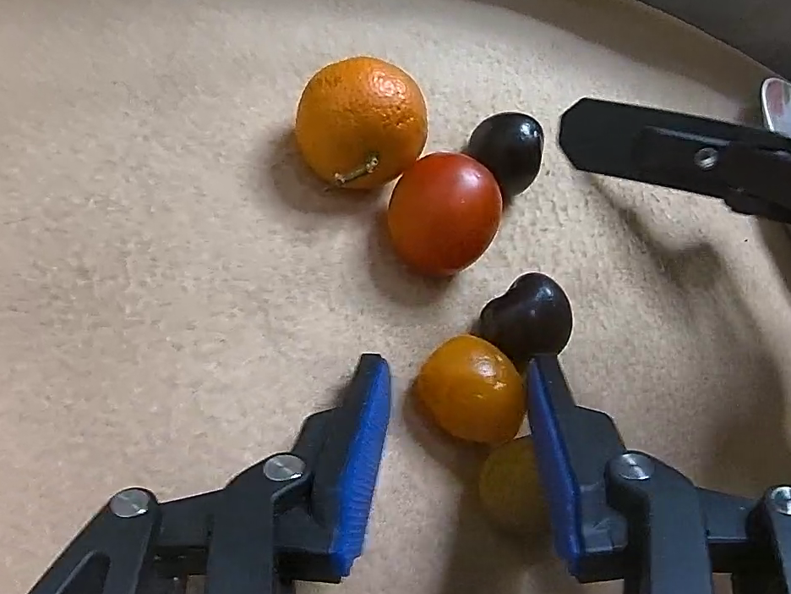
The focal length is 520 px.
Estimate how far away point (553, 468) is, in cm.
8.4
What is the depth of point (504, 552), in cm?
11.1
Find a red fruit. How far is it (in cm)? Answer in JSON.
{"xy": [443, 217], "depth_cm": 13.0}
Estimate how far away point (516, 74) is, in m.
0.20
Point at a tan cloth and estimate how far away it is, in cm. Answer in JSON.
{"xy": [77, 274], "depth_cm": 10.0}
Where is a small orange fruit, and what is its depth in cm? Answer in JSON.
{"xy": [358, 114], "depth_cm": 12.7}
